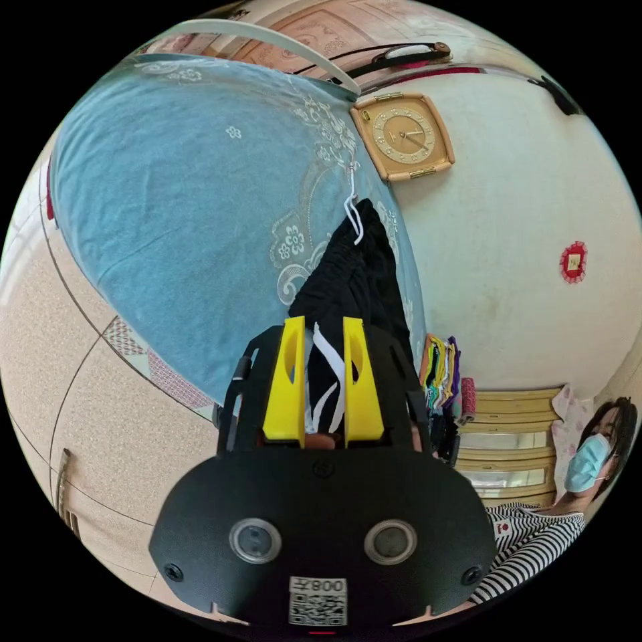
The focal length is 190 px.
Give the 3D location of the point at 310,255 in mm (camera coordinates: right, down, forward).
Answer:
(-19, -103, 260)

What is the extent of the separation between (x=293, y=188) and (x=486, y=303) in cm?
125.2

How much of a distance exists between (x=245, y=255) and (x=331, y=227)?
0.636ft

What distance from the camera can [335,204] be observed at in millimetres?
322

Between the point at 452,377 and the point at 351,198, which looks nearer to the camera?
the point at 351,198

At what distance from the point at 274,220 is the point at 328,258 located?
99mm

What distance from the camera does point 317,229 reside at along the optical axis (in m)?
0.276

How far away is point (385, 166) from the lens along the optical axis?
55.6 cm

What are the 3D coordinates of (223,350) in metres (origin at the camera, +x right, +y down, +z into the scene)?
(-0.093, 0.022, 0.160)

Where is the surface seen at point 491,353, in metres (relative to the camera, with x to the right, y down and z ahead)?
(1.330, 0.212, 1.131)

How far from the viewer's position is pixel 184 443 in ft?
1.637

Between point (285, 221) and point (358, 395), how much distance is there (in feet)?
0.746

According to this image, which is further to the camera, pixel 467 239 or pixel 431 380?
pixel 431 380

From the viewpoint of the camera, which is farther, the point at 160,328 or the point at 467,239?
the point at 467,239

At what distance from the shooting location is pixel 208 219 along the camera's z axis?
0.453 ft

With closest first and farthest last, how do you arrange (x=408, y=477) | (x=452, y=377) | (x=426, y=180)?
(x=408, y=477) → (x=426, y=180) → (x=452, y=377)

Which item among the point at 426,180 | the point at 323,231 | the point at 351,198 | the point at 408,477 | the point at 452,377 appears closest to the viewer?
the point at 408,477

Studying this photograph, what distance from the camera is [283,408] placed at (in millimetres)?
69

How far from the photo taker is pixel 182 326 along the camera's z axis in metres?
0.130

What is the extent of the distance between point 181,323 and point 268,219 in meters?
0.151

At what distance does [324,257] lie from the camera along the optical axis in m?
0.274

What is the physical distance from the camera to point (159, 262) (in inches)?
4.30

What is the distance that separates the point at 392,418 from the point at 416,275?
1.030 m
